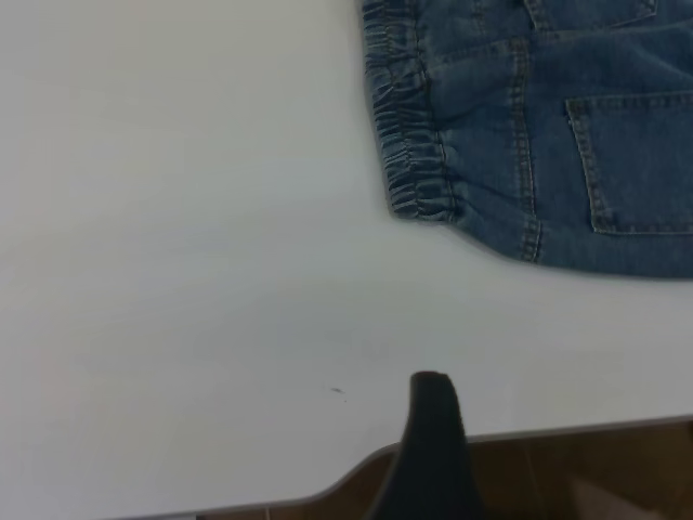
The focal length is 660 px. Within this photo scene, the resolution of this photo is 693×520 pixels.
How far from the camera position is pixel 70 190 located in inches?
19.09

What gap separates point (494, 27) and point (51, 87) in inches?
13.36

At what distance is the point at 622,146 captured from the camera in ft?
1.565

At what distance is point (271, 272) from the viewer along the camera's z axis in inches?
18.25

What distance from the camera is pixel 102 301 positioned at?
460 mm

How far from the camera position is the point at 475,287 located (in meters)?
0.458

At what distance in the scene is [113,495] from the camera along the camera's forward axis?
420 mm

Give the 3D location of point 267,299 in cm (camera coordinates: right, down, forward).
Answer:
(-5.9, 2.2, 45.8)

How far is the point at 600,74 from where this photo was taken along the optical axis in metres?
0.491

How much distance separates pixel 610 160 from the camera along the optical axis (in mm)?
475

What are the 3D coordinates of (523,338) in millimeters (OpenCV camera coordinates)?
(114, 47, 445)

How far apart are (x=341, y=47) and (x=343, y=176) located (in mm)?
108

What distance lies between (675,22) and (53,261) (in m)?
0.488

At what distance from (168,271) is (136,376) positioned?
75 mm
